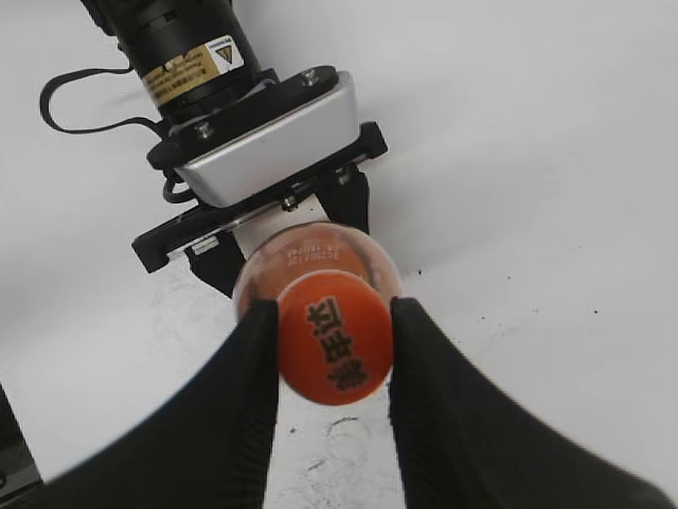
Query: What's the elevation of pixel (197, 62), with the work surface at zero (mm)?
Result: About 115 millimetres
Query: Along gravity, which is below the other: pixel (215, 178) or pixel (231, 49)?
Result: Pixel (231, 49)
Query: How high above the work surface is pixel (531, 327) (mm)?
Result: About 0 millimetres
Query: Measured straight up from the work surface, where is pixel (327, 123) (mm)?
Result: About 160 millimetres
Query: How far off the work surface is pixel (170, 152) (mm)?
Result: About 161 millimetres
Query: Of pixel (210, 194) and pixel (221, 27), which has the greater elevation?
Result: Pixel (210, 194)
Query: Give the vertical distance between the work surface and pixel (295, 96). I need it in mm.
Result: About 161 millimetres
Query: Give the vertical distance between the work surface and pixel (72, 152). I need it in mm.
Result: About 0 millimetres
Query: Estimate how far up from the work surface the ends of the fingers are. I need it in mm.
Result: About 239 millimetres
